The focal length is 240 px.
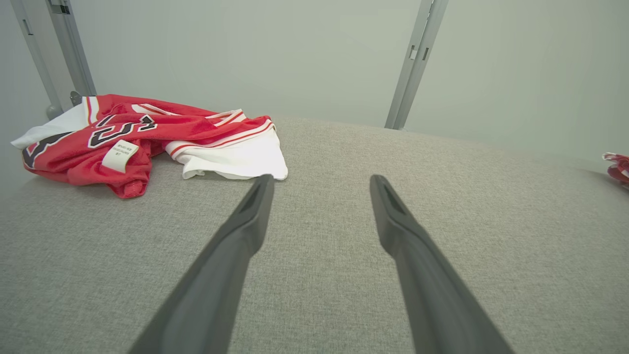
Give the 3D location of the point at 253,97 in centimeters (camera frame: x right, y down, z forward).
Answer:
(-17.0, -20.4, 67.7)

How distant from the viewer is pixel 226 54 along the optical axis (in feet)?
1.999

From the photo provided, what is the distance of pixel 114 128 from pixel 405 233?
0.302 meters

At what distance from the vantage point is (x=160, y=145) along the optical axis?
282 mm

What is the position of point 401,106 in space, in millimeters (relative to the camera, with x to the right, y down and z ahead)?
(248, -180, 680)

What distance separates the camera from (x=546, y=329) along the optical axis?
17.8cm

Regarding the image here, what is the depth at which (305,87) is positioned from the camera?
659 millimetres

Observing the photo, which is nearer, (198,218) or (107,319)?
(107,319)

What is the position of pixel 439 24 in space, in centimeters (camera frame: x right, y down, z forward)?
(30.1, -35.0, 56.7)

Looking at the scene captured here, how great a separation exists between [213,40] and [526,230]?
0.707 metres

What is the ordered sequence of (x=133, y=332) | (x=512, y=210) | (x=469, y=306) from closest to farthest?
(x=469, y=306) < (x=133, y=332) < (x=512, y=210)

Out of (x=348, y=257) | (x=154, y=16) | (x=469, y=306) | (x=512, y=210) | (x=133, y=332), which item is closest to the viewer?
(x=469, y=306)

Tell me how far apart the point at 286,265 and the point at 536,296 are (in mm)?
218

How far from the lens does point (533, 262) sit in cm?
22.5

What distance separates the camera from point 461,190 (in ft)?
0.994

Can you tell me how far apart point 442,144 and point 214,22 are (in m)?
0.575

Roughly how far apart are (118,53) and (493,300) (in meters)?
0.881

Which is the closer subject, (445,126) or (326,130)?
(326,130)

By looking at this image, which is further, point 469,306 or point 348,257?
point 348,257

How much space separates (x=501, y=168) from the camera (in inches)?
14.58

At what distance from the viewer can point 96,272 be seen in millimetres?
172

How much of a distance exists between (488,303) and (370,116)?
0.580 meters

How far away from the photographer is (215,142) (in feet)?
1.019
